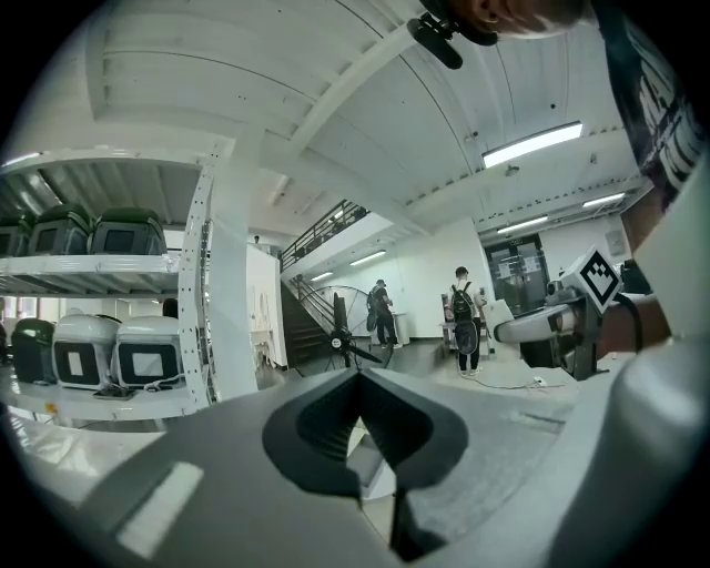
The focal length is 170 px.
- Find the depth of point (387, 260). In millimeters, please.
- It's roughly 4060 millimeters from the lens.
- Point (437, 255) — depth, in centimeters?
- 334.0 centimeters, roughly.
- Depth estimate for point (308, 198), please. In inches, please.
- Looks like 222.3 inches.
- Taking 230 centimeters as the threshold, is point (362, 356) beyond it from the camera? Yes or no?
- No.
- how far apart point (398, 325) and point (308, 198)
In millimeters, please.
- Approximately 5340 millimeters.
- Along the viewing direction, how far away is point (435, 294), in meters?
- The depth is 3.347 meters.
